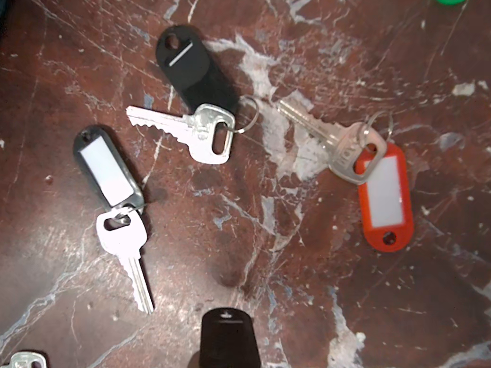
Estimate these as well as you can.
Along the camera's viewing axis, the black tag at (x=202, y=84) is 0.149 m out.
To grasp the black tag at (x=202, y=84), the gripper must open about 0.021 m.
